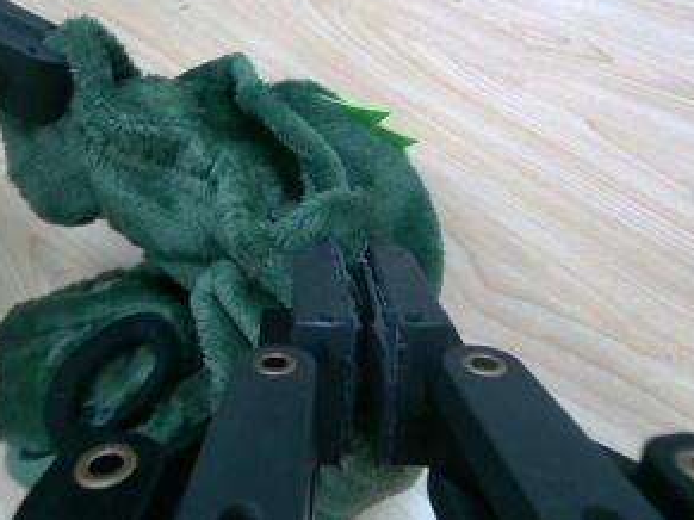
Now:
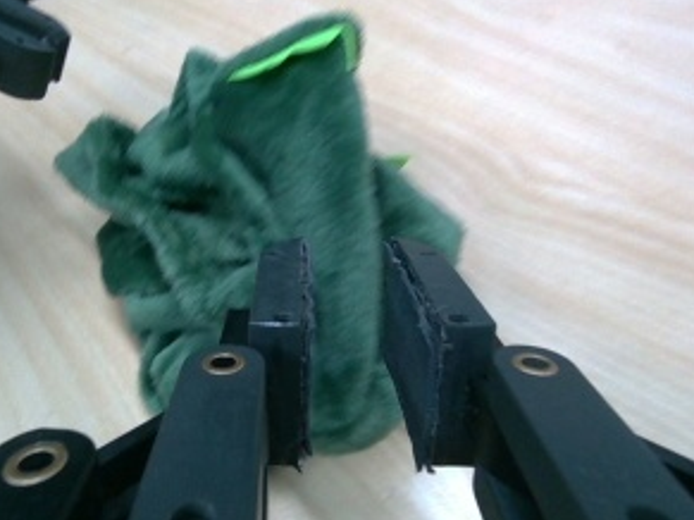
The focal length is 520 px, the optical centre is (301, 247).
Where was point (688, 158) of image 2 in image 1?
[657, 274]
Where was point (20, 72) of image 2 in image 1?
moved
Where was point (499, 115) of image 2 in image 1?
[458, 201]
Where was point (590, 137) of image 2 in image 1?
[554, 237]
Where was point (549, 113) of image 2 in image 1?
[513, 202]
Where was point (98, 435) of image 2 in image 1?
out of view
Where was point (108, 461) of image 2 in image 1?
on the gripper
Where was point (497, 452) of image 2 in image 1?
on the gripper
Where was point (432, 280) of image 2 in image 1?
on the gripper
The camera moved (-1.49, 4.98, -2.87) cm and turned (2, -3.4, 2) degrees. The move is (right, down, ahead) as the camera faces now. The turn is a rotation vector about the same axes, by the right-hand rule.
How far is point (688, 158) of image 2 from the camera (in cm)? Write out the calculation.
Match in image 1: (657, 274)
Lens distortion: small
Without the rotation = (657, 274) rotated by (-2, 3.4, -2) degrees = (706, 280)
Parallax in y = 280 − 158 = 122 px
Pixels from centre = 280 − 247 = 33 px
Depth = (focal length × move down − pixels from centre × move ahead) / parallax = (520 × 4.98 − 33 × (-2.87)) / 122 = (2589.6 − (-94.71)) / 122 = 2684.31 / 122 = 22.0 cm
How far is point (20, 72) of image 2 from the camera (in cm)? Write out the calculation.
Match in image 1: it moved, so can't triangulate
Estimated depth ≈ 19.7 cm
